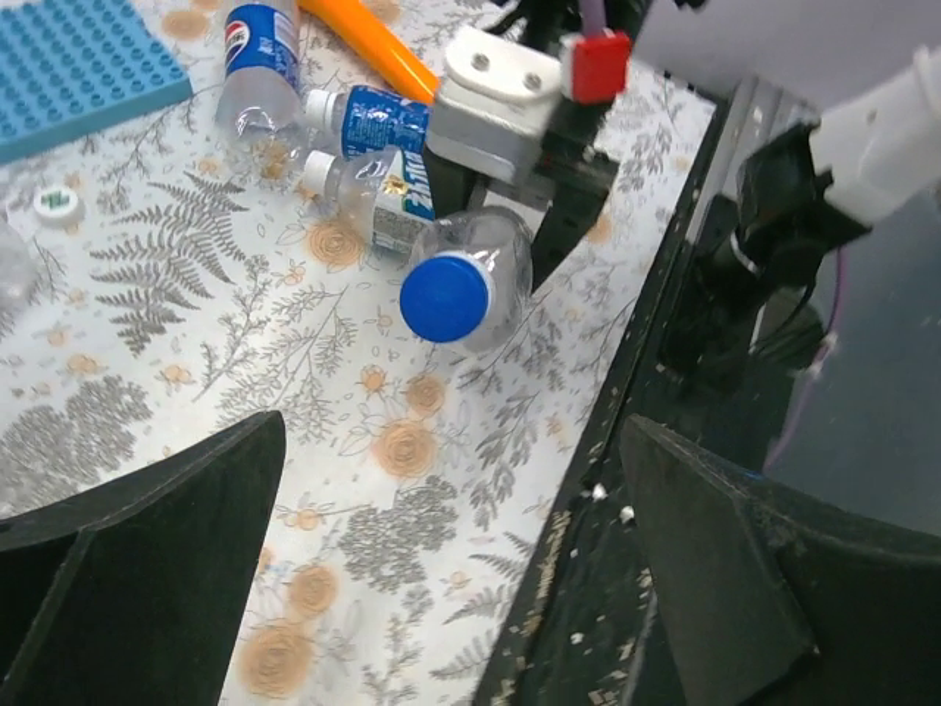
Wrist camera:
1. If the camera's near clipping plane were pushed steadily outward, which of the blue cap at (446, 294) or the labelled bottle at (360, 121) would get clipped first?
The blue cap.
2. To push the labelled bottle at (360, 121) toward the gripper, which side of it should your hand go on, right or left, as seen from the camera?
Left.
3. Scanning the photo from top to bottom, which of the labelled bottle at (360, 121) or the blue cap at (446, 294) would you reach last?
The blue cap.
